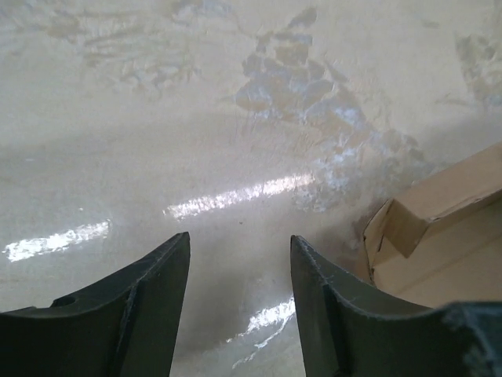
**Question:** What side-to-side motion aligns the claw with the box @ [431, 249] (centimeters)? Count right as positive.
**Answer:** +14.2

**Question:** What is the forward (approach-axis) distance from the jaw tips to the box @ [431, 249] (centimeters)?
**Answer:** 3.9

